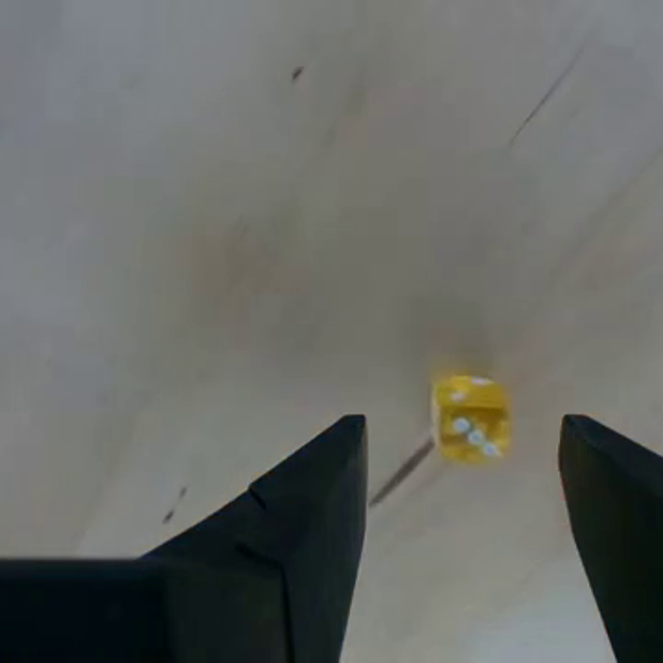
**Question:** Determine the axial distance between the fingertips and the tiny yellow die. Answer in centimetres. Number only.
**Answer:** 2.0

